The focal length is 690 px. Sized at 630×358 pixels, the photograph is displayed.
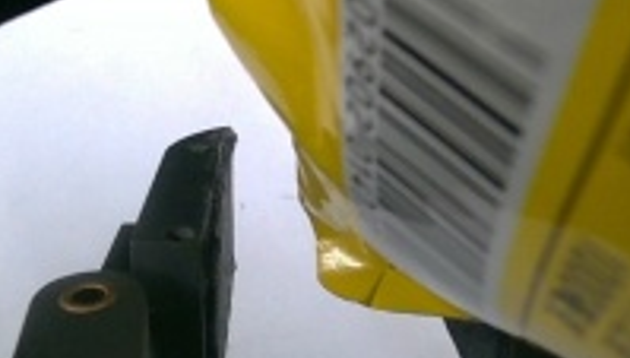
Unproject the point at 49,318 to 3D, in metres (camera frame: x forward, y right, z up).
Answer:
(0.068, -0.027, -0.014)

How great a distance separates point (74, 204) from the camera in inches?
9.99

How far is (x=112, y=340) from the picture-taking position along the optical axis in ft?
0.22

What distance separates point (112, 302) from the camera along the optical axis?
0.07 m

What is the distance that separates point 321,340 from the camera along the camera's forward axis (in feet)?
0.68

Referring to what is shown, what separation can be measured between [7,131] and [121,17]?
7.8 cm

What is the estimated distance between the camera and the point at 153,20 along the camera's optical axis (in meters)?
0.32

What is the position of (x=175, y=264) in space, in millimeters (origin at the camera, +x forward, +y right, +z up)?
(79, -16, -10)

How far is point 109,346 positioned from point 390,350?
0.15m

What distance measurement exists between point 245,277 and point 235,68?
102 mm

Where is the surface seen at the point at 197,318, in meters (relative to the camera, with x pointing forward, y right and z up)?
(0.079, -0.014, -0.016)

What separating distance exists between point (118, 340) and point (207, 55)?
24.1 cm

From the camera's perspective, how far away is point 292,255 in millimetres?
228

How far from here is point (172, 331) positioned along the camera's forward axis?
0.261ft

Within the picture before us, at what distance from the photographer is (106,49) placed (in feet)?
1.01

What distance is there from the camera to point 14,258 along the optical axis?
0.24 m

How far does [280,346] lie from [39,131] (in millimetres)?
146

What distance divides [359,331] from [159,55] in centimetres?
15.9
